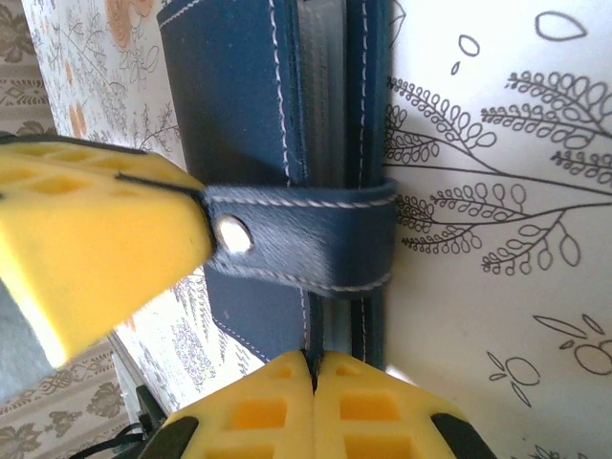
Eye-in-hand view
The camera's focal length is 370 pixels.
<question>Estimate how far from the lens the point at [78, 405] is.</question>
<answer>600 mm</answer>
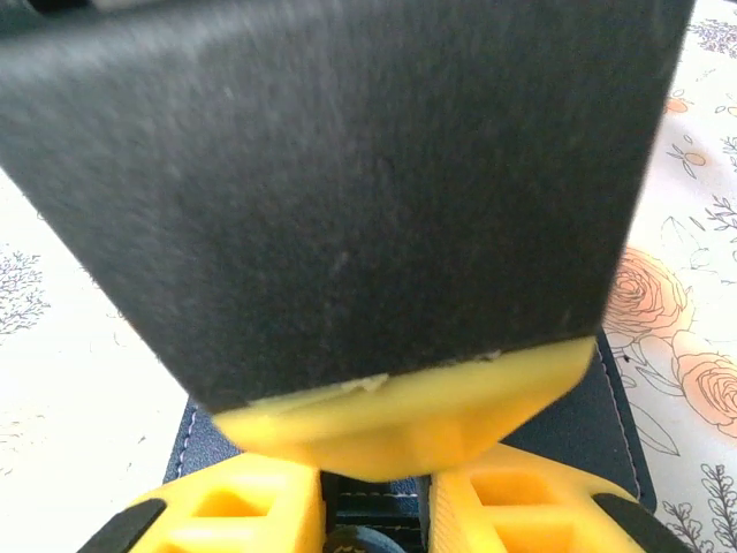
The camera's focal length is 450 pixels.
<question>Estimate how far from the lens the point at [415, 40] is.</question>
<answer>29 mm</answer>
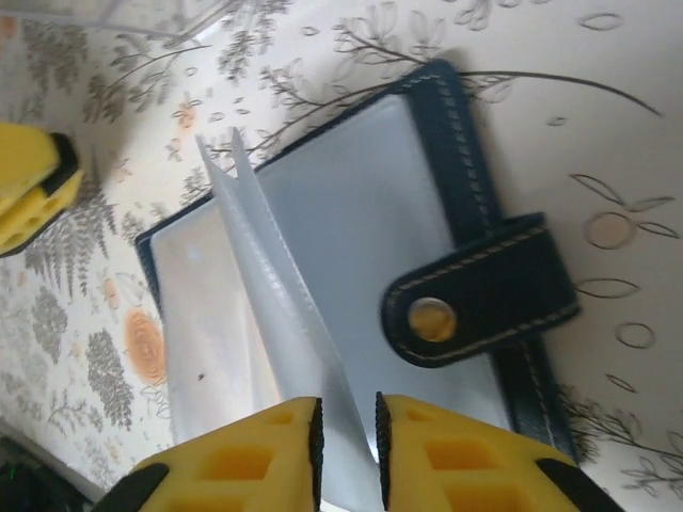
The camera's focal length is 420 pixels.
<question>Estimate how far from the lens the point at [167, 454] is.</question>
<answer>66 mm</answer>
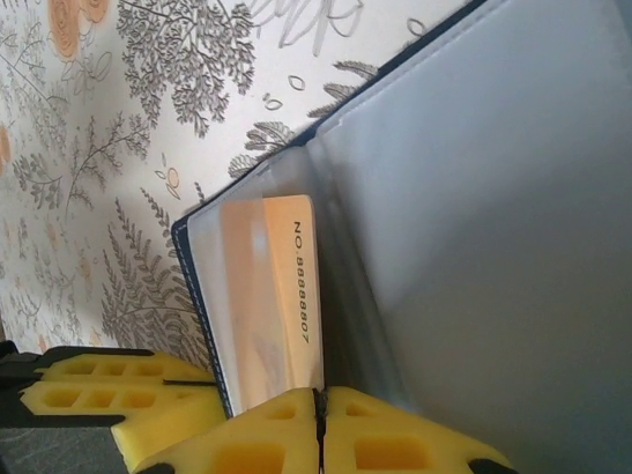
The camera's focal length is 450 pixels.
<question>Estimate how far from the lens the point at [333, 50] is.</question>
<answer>101 mm</answer>
